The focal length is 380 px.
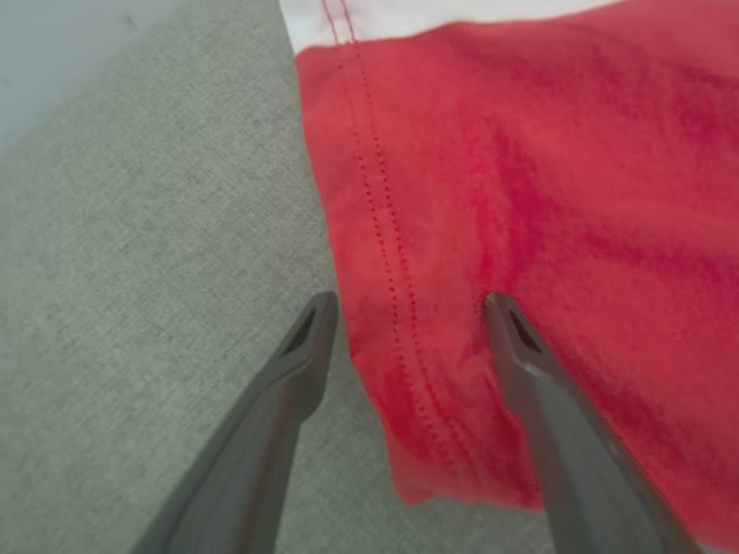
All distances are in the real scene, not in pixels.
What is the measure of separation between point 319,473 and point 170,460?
40 millimetres

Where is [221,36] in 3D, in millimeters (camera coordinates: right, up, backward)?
(-59, 96, -154)

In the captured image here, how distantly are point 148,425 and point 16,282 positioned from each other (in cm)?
6.8

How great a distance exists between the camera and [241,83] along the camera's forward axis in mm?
143

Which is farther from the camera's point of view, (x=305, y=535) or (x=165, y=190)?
(x=165, y=190)

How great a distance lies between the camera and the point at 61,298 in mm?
119

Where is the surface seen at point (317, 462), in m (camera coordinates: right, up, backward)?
(-0.014, -0.049, -0.097)

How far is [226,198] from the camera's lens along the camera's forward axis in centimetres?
12.6

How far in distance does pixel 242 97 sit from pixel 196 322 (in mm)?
84

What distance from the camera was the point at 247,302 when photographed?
4.45 inches

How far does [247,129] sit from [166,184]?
0.033m

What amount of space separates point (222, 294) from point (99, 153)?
0.249ft

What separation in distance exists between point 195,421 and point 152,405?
1.4 centimetres

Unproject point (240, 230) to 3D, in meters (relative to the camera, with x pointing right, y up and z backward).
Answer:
(-0.040, 0.015, -0.121)

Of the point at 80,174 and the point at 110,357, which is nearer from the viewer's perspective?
the point at 110,357

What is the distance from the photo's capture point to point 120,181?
0.133m

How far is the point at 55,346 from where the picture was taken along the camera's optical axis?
0.372 feet

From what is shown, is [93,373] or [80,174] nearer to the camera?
[93,373]

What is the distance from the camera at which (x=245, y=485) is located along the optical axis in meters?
0.061

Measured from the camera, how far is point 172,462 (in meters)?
0.100

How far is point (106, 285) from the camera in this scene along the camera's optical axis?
119 millimetres
